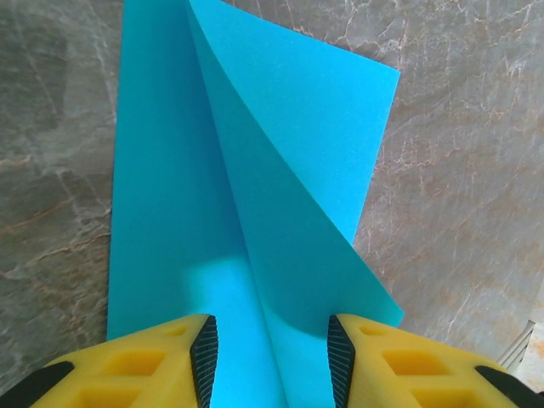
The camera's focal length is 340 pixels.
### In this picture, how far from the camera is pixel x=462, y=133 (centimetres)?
About 18.2 centimetres

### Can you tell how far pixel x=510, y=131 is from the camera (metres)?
About 0.227 metres

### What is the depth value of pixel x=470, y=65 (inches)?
About 6.5 inches

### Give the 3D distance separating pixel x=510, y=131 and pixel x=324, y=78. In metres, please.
About 0.193 metres

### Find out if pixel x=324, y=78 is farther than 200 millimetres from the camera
No

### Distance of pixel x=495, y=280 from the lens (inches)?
About 12.5 inches

